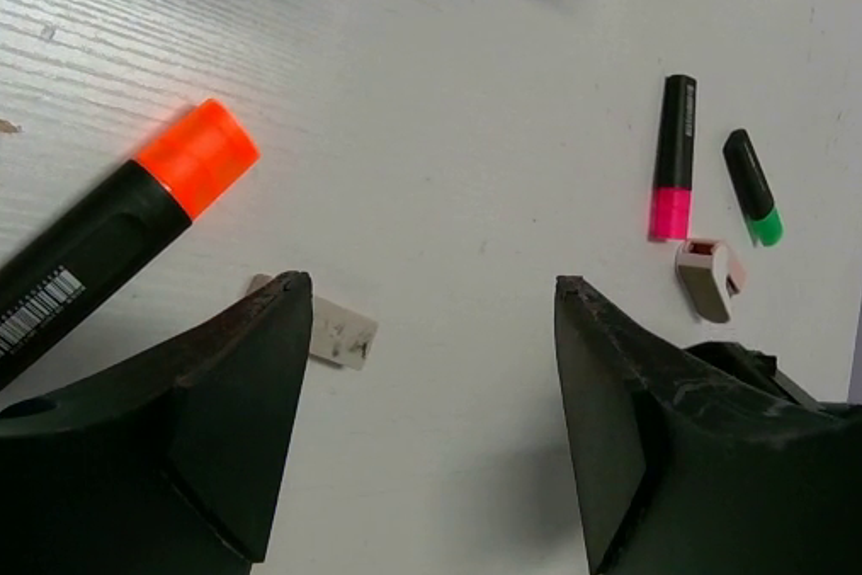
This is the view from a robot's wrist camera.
Prompt: Suppose you drive the end effector forward by 3.4 centimetres. Would you still come up short of the orange-capped highlighter located at (43, 293)? Reply YES or NO.
Response: NO

Prompt: How far off is the pink-capped highlighter located at (674, 181) from the hand's fingertips? Roughly is fine.
Response: 31 centimetres

Prompt: For the orange-capped highlighter located at (43, 293), what's the left/right correction for the gripper? Roughly is fine.
Response: left: 11 centimetres

